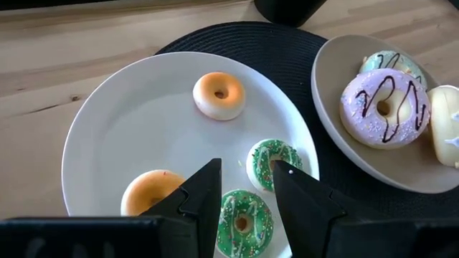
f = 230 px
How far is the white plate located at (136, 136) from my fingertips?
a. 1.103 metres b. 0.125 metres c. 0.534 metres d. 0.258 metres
b
